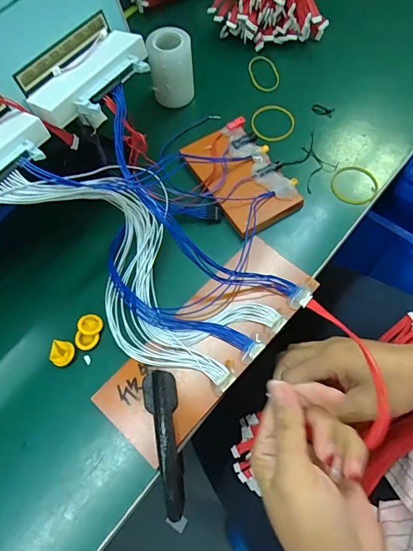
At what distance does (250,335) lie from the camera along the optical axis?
1.093 ft

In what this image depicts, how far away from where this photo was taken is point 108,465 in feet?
0.991

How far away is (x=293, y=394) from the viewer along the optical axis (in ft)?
0.923

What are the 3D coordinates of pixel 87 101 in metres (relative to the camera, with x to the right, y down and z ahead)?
(-0.087, -0.127, 0.295)

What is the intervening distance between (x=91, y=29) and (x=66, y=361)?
26.9 cm

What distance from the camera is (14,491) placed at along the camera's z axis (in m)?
0.301

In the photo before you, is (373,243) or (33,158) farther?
(373,243)

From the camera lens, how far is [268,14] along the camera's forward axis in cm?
46.6

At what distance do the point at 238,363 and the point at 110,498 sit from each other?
13.6cm

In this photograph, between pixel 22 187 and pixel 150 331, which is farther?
pixel 150 331

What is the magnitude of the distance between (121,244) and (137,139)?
0.092 m

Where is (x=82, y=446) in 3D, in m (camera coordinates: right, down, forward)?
(-0.095, 0.131, 0.309)

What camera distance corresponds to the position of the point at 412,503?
13.81 inches

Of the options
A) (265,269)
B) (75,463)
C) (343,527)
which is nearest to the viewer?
(343,527)

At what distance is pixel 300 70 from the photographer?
0.511 metres

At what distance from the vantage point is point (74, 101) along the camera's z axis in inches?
11.69

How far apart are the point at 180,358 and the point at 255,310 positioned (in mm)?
73

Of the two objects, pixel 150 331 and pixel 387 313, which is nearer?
pixel 150 331

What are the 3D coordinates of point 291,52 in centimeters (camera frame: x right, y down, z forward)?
(10.1, -26.7, 48.3)

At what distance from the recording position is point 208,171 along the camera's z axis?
39.5cm

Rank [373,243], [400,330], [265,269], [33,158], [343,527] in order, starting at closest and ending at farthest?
[343,527], [33,158], [265,269], [400,330], [373,243]

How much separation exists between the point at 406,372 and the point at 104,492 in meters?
0.252

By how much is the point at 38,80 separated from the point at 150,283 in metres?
0.179
